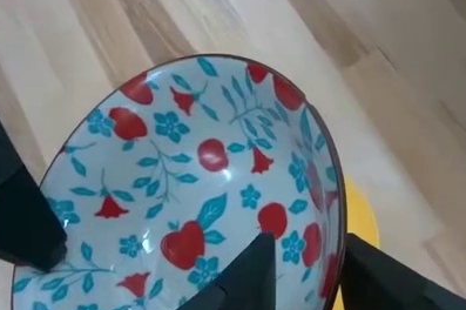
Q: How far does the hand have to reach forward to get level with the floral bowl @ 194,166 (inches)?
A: 1.9 inches forward.
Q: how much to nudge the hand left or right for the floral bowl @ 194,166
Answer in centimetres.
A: About 4.1 centimetres left, I think.
